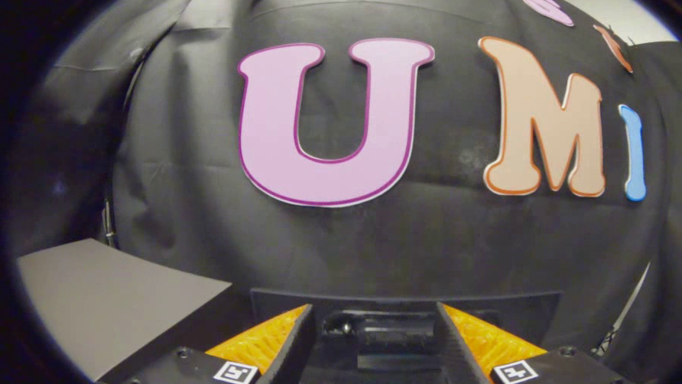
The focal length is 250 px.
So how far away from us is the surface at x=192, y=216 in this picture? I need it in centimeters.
Roughly 38.6 centimeters.
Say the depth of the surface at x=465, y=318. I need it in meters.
Roughly 0.105 meters.
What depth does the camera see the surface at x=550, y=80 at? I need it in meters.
Roughly 0.273 meters.
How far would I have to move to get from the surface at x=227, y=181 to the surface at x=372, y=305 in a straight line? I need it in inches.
Roughly 11.9 inches.
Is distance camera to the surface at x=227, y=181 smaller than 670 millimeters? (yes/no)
Yes.
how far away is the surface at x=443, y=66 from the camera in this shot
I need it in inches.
Roughly 11.8 inches.
